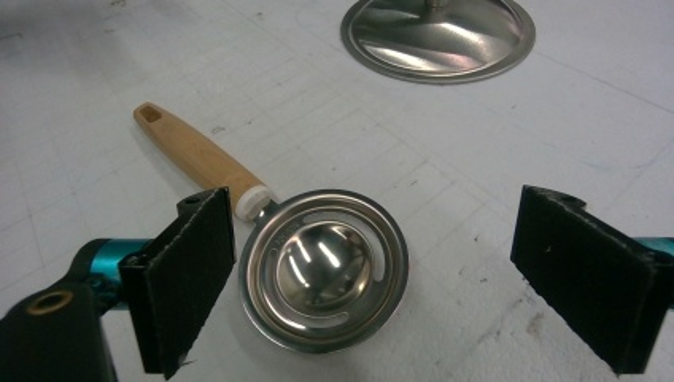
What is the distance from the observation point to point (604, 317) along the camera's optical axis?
0.228 feet

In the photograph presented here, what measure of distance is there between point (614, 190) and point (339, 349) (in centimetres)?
15.6

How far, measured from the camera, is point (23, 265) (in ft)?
0.566

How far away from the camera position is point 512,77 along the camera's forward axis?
229 millimetres

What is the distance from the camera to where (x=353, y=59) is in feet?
0.838

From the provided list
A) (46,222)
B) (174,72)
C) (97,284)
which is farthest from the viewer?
(174,72)

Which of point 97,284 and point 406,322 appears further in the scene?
point 406,322

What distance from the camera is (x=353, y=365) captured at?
13.4cm

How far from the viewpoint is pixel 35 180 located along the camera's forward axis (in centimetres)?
20.7

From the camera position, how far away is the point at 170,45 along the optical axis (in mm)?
287

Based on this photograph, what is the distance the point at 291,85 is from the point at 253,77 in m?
0.031

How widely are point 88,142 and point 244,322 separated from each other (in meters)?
0.169

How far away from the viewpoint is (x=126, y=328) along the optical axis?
14.6 centimetres

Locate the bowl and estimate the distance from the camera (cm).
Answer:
[321, 266], 14.4 cm

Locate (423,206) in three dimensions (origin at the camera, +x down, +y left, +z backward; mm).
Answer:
(8, -44, -175)

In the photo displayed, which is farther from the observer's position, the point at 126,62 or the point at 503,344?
the point at 126,62

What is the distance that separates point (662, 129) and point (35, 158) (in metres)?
0.374

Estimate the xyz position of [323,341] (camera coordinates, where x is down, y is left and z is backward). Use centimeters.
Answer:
(5.8, 0.5, -13.3)
